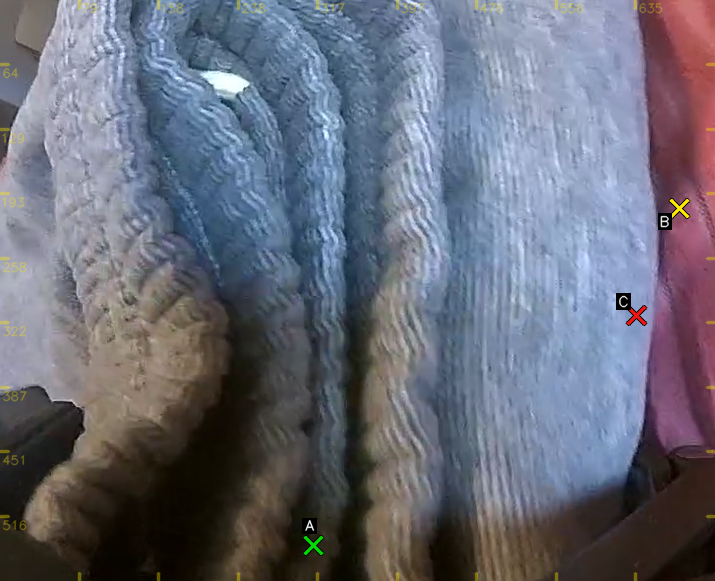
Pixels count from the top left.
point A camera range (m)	0.111
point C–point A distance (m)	0.062
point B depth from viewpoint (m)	0.119
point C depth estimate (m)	0.109
